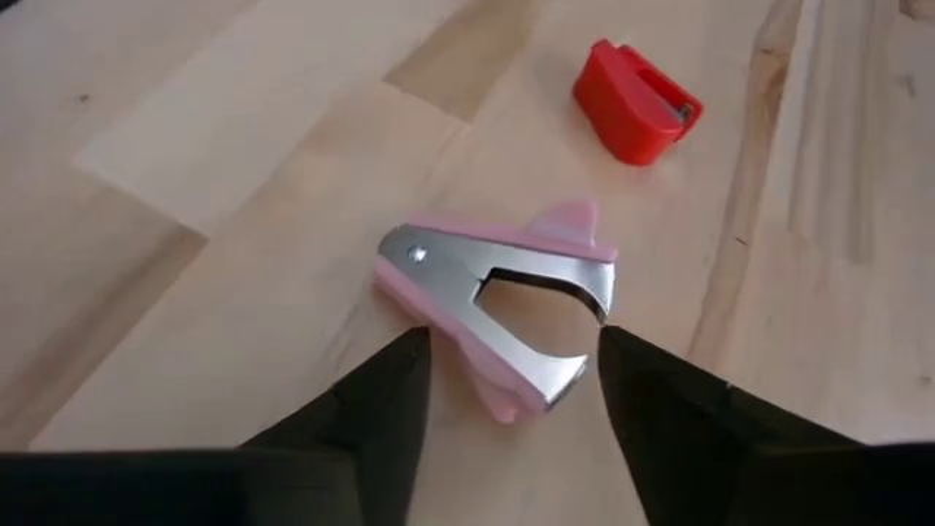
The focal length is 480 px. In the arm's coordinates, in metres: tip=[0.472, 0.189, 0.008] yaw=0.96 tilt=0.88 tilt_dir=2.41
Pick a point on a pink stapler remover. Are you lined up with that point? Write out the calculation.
Pink stapler remover: pixel (450, 269)
Going straight down, the gripper lands at: (524, 344)
Error right in the picture ≈ -0.018 m
Error up in the picture ≈ 0.015 m
Picture right, in the arm's axes = (cos(yaw), sin(yaw)) = (cos(0.96), sin(0.96)) = (0.574, 0.819)
Picture up, in the arm's axes = (-sin(yaw), cos(yaw)) = (-0.819, 0.574)
Move = error right × picture right + error up × picture up = -0.018 × (0.574, 0.819) + 0.015 × (-0.819, 0.574) = (-0.023, -0.006) m
Goal = tip + move = (0.472, 0.189) + (-0.023, -0.006) = (0.449, 0.183) m
Length of the move = √((-0.023)² + (-0.006)²) = 0.024 m
Lined up (within 0.02 m)? 0.024 ≥ 0.02, so no
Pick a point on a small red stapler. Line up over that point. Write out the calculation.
Small red stapler: pixel (636, 88)
Going straight down, the gripper lands at: (524, 344)
Error right in the picture ≈ 0.035 m
Error up in the picture ≈ 0.078 m
Picture right, in the arm's axes = (cos(yaw), sin(yaw)) = (cos(0.96), sin(0.96)) = (0.574, 0.819)
Picture up, in the arm's axes = (-sin(yaw), cos(yaw)) = (-0.819, 0.574)
Move = error right × picture right + error up × picture up = 0.035 × (0.574, 0.819) + 0.078 × (-0.819, 0.574) = (-0.044, 0.073) m
Goal = tip + move = (0.472, 0.189) + (-0.044, 0.073) = (0.428, 0.262) m
Length of the move = √((-0.044)² + 0.073²) = 0.085 m
Lined up to begin with (within 0.02 m)? 0.085 ≥ 0.02, so no
